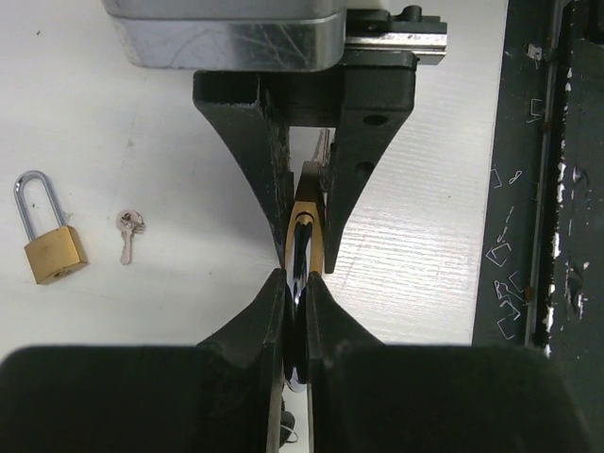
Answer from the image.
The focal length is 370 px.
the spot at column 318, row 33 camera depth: 6cm.
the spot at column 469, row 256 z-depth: 23cm.
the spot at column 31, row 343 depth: 22cm.
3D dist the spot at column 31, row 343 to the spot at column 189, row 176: 14cm.
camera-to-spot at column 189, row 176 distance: 24cm.
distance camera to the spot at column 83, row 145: 24cm.
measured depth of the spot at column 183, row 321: 23cm.
